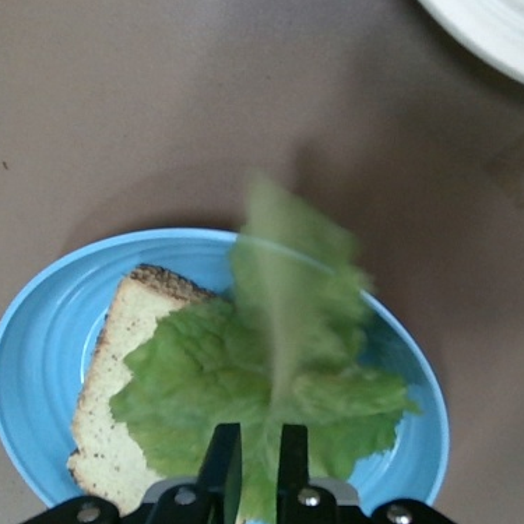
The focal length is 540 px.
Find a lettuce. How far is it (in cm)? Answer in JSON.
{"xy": [263, 358], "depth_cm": 19.7}
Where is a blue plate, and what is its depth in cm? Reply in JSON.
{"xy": [42, 344], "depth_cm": 22.7}
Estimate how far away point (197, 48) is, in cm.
18.5
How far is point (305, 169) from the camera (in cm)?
20.0
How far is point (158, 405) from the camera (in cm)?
20.8
